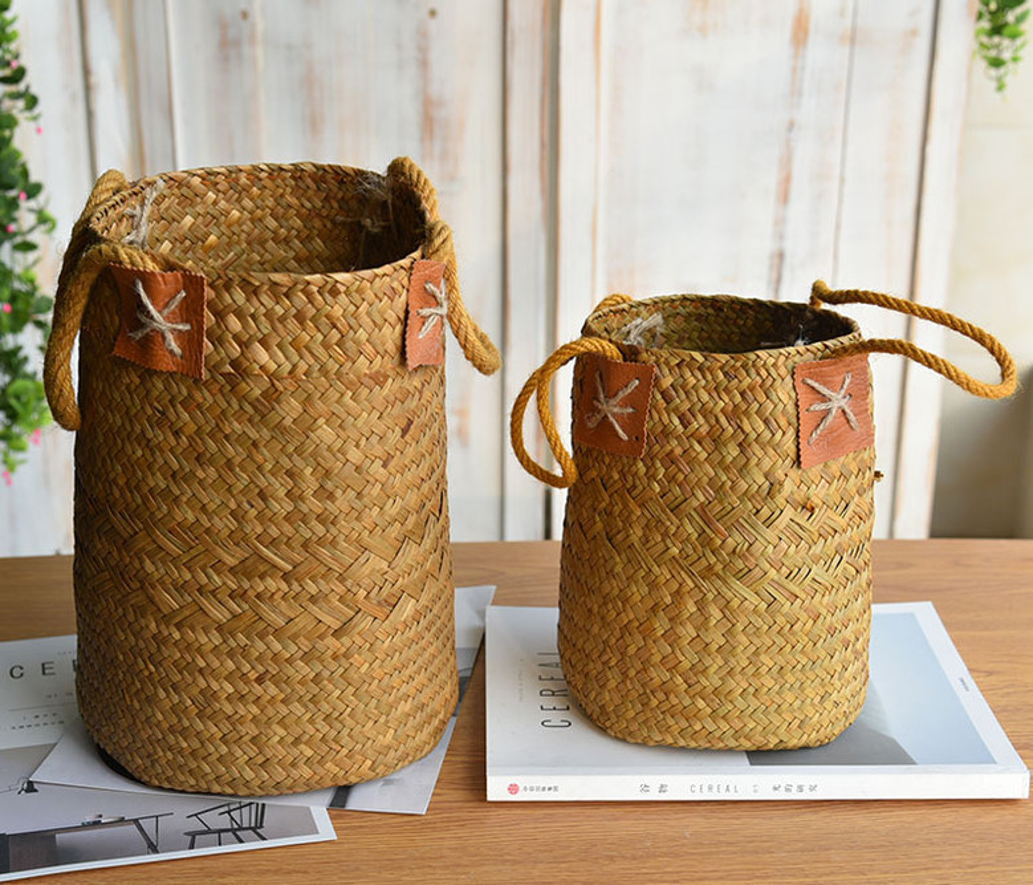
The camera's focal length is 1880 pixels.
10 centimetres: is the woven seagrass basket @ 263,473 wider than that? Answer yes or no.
yes
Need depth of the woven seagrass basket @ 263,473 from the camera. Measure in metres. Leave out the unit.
0.913
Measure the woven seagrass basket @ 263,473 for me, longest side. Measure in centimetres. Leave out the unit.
31.0
